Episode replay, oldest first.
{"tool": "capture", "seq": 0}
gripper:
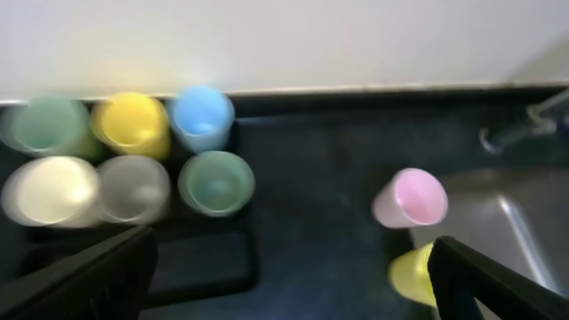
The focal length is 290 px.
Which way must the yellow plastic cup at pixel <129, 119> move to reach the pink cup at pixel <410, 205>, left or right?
Right.
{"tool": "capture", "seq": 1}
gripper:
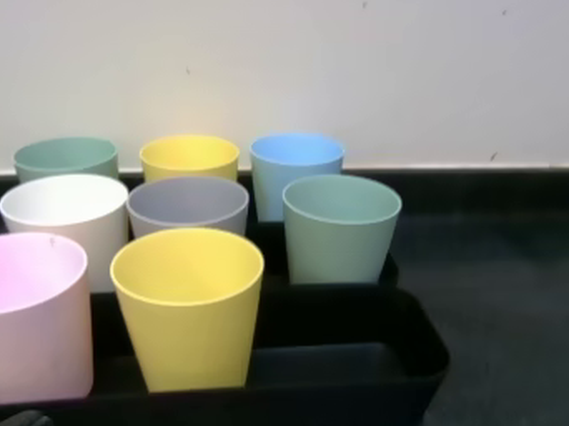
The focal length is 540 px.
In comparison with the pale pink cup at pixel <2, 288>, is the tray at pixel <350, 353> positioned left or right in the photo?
Right.
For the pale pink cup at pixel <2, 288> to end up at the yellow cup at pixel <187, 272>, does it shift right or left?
Right.
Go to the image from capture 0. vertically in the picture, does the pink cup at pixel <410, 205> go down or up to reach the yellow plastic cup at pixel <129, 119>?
Up.
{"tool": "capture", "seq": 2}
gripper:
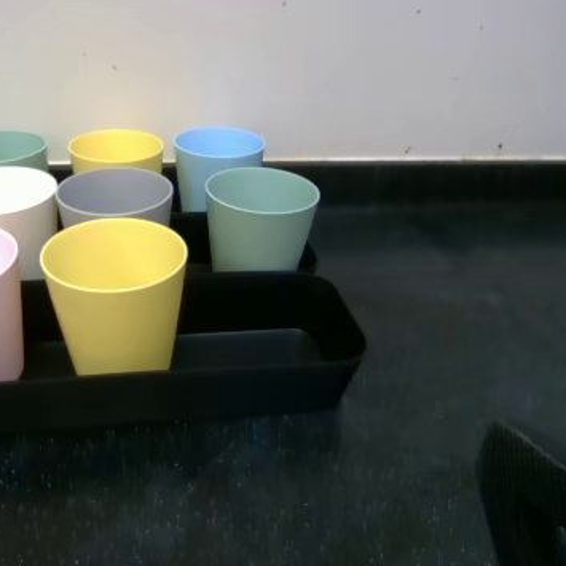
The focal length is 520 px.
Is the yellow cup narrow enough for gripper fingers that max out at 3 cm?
No.
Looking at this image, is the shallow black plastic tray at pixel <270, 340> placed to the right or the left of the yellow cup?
Right.
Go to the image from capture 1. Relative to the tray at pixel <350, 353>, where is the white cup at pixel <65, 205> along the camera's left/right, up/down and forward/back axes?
Left by 18.6 cm, up by 9.6 cm, forward by 0.9 cm.
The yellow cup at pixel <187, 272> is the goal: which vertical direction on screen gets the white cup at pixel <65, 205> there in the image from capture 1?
Down.
